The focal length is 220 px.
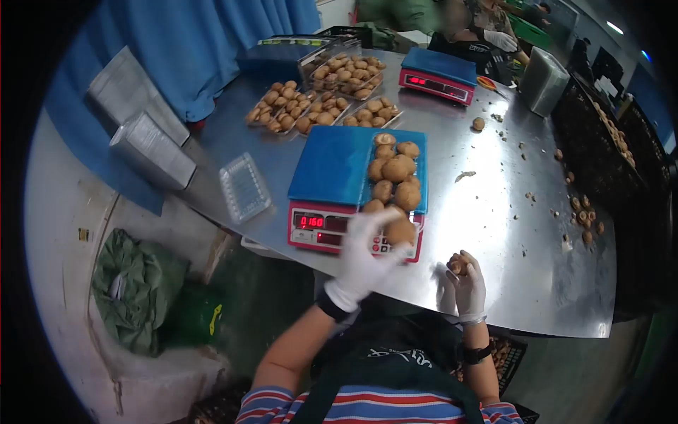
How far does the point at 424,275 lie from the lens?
464mm

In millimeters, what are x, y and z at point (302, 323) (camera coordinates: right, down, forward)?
(-86, 177, 316)

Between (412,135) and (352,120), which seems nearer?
(412,135)

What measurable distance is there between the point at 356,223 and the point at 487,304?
390 mm

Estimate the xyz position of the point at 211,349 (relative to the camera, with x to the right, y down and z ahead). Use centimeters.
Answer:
(-95.2, 89.2, 99.9)

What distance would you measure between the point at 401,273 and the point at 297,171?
1.063ft

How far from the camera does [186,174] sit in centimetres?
62.0

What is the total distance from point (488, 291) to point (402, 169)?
361 mm

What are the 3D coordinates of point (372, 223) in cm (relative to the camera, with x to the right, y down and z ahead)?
(2.4, 1.1, 29.9)

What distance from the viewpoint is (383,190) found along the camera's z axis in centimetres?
38.8

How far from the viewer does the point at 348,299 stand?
0.299 metres

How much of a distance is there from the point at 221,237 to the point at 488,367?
1.613 m

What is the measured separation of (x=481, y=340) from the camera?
1.018 feet

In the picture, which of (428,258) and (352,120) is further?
(352,120)

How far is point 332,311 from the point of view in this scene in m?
0.302

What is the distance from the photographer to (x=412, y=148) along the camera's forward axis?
1.427 feet

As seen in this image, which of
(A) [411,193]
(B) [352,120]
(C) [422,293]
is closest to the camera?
(A) [411,193]

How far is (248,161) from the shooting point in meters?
0.624

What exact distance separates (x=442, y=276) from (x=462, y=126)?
0.531 metres

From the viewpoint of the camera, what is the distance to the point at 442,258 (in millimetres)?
478

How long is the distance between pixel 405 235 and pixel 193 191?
2.418 feet

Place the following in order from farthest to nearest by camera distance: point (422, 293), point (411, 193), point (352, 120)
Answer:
point (352, 120)
point (422, 293)
point (411, 193)
